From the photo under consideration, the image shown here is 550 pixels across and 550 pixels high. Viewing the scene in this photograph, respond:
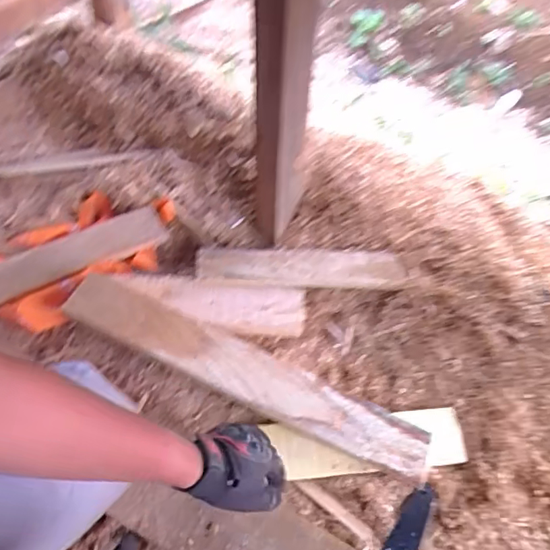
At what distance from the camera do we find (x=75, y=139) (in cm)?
124.2

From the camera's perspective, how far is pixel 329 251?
0.997m

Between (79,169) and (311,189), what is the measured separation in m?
0.504

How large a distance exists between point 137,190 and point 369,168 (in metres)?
0.479

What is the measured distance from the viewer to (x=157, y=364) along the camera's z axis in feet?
2.881

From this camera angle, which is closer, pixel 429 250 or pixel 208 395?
pixel 208 395

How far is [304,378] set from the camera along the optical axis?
82.9cm

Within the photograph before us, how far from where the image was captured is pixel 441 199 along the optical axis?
1.051 meters

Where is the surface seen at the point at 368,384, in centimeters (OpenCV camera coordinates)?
(15.7, 18.4, 88.7)

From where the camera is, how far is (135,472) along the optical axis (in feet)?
1.699

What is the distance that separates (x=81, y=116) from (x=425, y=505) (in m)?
1.069

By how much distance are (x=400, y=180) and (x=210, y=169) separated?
38.7 cm

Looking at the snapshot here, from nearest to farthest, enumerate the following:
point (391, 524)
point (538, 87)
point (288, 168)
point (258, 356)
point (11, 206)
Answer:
point (391, 524) < point (258, 356) < point (288, 168) < point (11, 206) < point (538, 87)

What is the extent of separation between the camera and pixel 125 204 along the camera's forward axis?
3.553 ft

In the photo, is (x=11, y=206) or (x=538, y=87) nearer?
(x=11, y=206)

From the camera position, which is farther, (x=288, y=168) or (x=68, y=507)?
(x=288, y=168)

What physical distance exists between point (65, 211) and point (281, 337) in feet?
1.716

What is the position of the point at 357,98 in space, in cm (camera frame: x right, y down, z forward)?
(36.7, -78.7, 235.4)

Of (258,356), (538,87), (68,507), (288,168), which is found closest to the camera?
(68,507)

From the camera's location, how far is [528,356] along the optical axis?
0.873 metres

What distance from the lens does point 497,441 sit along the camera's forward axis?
2.636 feet

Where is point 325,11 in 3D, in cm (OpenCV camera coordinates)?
(24.7, -129.6, 259.8)

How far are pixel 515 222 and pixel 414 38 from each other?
1832 mm
